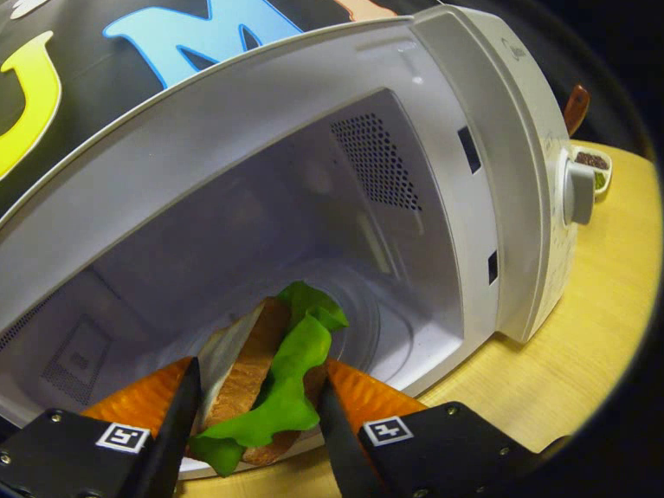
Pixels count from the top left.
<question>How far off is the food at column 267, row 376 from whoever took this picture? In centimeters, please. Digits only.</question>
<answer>10.1</answer>
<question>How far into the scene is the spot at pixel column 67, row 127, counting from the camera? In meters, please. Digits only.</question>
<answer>0.234</answer>
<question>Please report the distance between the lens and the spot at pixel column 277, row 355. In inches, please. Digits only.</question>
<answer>4.2</answer>
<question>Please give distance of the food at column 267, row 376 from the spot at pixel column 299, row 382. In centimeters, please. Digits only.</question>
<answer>1.4</answer>
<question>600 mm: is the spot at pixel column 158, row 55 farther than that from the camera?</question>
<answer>no</answer>
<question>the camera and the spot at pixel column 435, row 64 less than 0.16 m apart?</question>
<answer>yes</answer>
